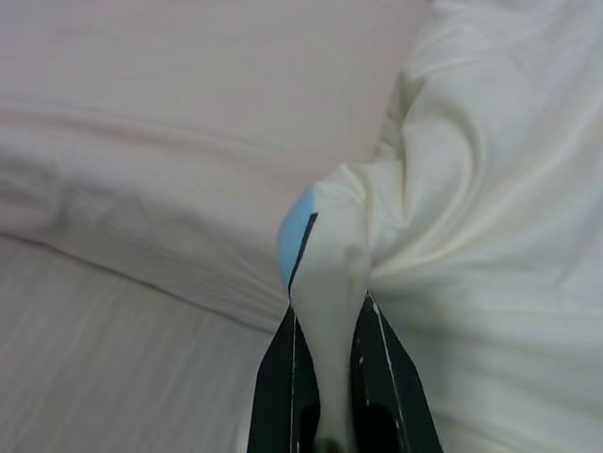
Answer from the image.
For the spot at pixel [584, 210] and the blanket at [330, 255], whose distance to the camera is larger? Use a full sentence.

Of the two, the spot at pixel [584, 210] and the blanket at [330, 255], the farther is the spot at pixel [584, 210].

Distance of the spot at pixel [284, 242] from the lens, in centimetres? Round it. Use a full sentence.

The camera is separated from the spot at pixel [284, 242] by 9 centimetres.

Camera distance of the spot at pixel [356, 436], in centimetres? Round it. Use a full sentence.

Relative to the camera, the spot at pixel [356, 436] sits at a depth of 7 centimetres.

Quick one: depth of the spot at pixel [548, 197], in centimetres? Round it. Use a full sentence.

Looking through the camera, the spot at pixel [548, 197] is about 12 centimetres away.

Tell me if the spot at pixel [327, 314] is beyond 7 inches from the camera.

No

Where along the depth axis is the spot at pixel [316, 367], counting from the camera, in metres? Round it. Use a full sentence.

Measured from the camera, the spot at pixel [316, 367] is 0.07 metres away.

